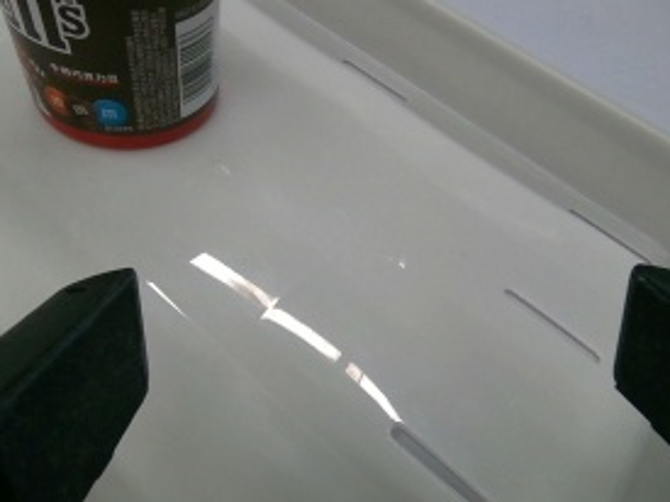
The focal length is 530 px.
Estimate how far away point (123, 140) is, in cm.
18.0
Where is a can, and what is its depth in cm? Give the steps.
Location: (118, 52)
Endpoints: (18, 53), (213, 53)
Apparent size = 213 - 18 = 195 px
Actual size ≈ 5.8 cm
Depth = focal length · actual size / apparent size = 530 · 5.8 / 195 = 15.8 cm
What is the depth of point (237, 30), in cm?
23.9
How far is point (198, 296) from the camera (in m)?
0.16
